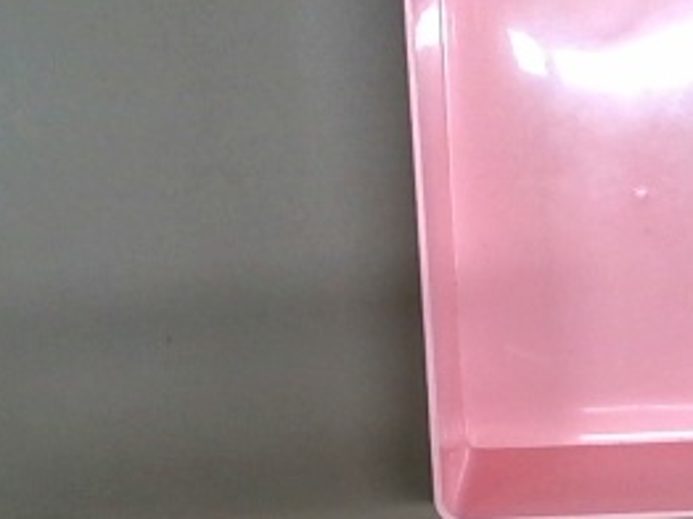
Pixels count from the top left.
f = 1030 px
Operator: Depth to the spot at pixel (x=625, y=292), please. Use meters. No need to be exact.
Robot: 0.59 m
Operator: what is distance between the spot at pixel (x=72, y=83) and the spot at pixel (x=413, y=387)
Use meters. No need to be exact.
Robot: 0.27 m
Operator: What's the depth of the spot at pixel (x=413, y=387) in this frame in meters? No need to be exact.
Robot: 0.62 m
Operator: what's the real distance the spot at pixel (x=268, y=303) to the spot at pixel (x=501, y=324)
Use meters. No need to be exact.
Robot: 0.14 m
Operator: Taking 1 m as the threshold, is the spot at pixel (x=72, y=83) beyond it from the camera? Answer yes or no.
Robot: no
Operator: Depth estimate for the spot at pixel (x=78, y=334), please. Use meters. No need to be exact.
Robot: 0.65 m
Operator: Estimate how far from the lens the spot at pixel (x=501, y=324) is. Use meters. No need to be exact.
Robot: 0.61 m
